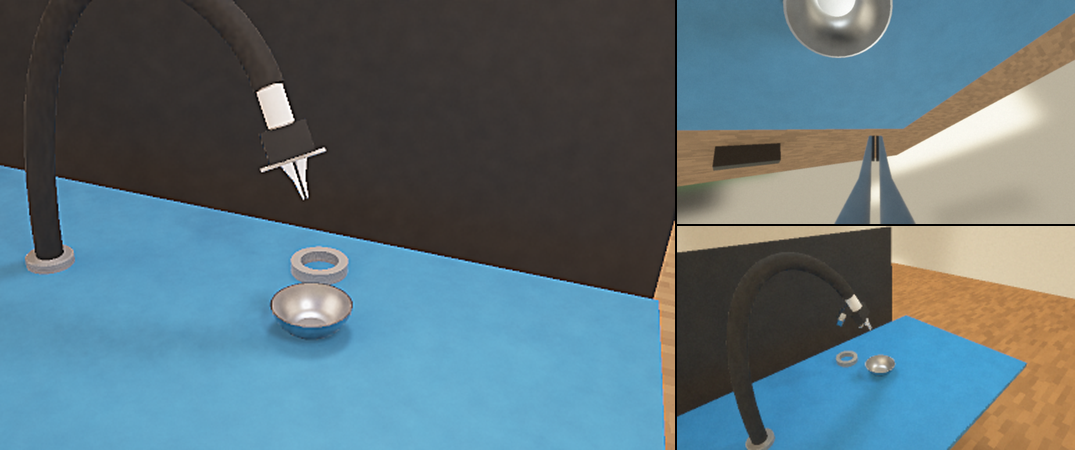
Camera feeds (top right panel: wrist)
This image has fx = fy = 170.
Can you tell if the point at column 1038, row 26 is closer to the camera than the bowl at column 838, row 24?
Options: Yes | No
No
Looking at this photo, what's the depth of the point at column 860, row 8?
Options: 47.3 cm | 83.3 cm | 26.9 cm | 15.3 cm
26.9 cm
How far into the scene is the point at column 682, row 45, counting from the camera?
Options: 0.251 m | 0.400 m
0.251 m
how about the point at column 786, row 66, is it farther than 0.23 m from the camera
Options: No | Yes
Yes
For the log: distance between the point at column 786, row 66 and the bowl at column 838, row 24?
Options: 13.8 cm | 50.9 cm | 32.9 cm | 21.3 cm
13.8 cm
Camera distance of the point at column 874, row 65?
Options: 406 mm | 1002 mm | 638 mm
406 mm
